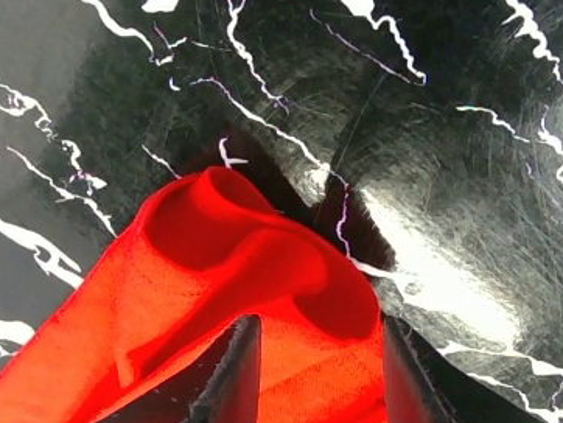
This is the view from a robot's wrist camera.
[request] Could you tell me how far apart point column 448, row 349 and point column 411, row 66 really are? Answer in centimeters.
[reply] It comes to 8.9 cm.
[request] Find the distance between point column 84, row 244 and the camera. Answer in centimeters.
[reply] Close to 21.1 cm.
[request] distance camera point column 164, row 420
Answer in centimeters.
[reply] Estimated at 8.5 cm.
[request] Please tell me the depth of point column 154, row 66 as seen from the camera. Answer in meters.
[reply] 0.172 m from the camera.
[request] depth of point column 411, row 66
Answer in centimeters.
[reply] About 15.0 cm.
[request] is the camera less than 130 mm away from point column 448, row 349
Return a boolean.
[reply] False
